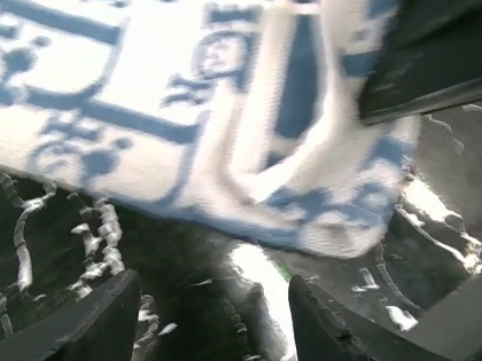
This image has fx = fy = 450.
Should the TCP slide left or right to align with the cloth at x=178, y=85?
Left.
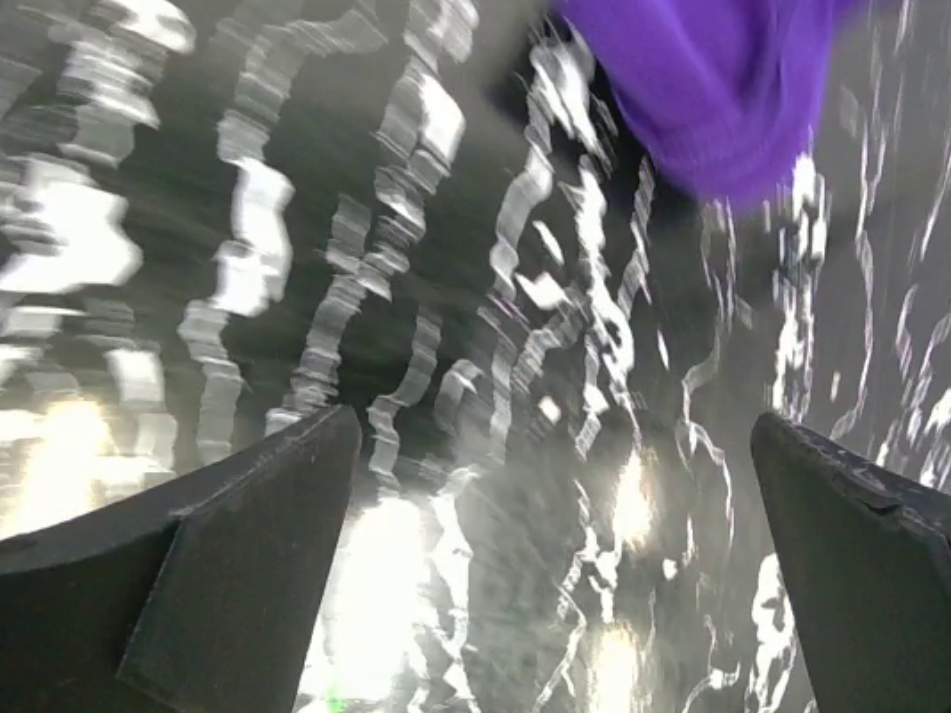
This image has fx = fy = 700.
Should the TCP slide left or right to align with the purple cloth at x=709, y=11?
Right.
